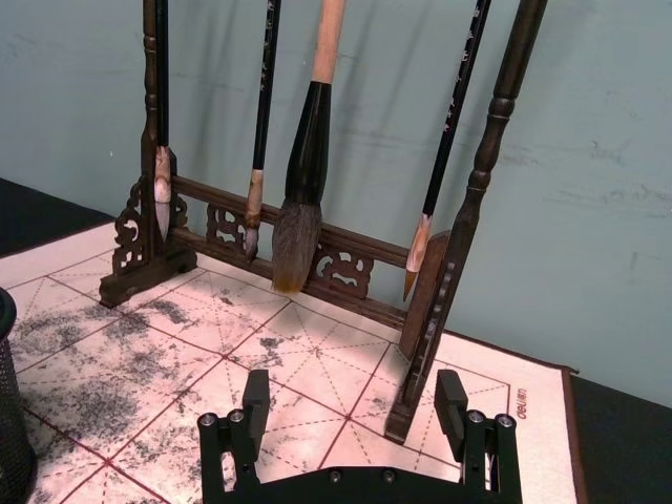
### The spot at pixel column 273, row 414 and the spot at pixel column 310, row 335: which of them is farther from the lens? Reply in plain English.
That's the spot at pixel column 310, row 335.

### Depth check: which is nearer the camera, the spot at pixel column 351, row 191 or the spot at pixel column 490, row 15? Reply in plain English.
Looks like the spot at pixel column 490, row 15.

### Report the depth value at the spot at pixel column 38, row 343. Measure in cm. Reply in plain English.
It's roughly 29.0 cm from the lens.

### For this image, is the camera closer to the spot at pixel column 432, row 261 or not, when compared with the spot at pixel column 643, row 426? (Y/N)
Y.

